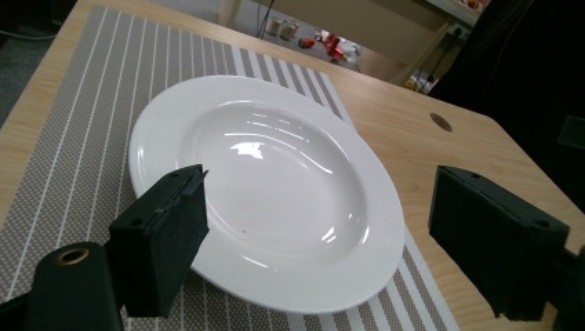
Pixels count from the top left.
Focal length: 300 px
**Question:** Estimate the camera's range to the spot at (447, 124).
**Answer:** That's 54.0 centimeters.

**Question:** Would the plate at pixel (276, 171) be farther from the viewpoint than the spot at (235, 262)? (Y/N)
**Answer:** Y

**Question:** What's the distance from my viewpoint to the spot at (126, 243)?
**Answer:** Around 6.1 centimeters.

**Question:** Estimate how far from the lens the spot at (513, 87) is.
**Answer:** Maybe 133.8 centimeters.

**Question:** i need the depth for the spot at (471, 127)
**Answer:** The depth is 58.4 centimeters.

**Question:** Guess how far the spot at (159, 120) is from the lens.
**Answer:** Close to 20.2 centimeters.

